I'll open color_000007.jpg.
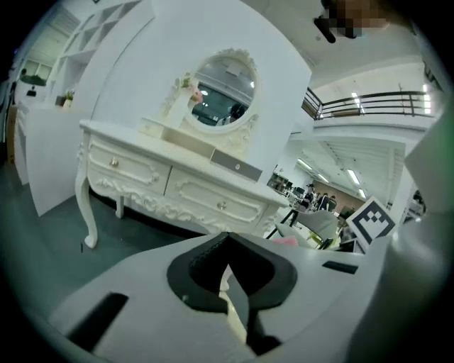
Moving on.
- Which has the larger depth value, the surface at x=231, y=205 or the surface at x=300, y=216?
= surface at x=300, y=216
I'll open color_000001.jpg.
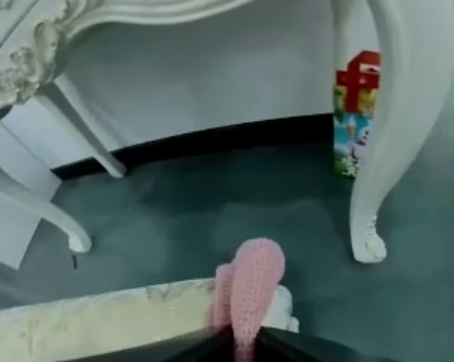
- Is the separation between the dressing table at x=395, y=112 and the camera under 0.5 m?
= yes
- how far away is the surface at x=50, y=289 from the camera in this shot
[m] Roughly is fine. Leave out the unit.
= 0.74
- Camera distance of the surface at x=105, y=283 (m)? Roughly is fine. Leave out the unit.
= 0.67
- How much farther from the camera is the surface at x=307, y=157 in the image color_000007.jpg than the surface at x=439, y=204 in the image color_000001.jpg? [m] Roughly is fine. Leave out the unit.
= 3.66
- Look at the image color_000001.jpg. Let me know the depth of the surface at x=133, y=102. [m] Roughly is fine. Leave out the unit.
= 0.77
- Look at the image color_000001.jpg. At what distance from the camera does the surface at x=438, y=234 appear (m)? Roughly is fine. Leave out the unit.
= 0.40
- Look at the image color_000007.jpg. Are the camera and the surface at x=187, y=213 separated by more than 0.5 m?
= no
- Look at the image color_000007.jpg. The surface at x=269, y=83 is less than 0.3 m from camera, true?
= no
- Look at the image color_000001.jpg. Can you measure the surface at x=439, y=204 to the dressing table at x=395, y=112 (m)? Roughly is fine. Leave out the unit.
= 0.48
